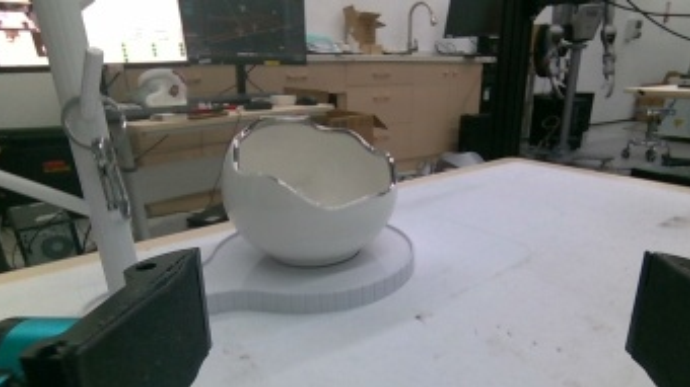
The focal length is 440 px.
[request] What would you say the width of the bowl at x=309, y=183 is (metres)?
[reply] 0.123
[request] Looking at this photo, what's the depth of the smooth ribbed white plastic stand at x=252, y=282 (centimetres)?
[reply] 31.4
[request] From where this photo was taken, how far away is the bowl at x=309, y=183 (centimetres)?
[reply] 39.3
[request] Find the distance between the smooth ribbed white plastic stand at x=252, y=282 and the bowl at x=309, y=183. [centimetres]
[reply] 11.8
